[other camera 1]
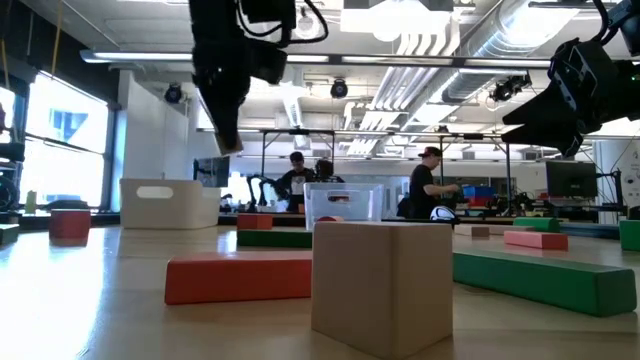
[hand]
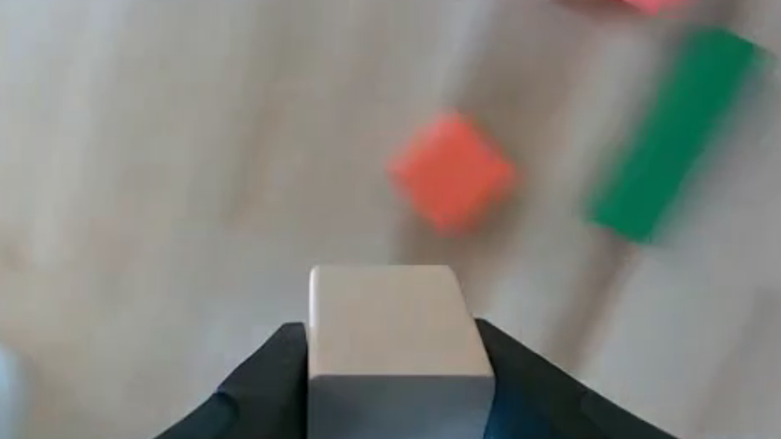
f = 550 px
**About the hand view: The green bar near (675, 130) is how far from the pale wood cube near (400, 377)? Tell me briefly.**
Straight line: 16.3 cm.

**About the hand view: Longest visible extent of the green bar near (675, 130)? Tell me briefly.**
7.4 cm or so.

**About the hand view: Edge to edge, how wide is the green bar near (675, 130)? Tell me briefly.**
Something like 2.2 cm.

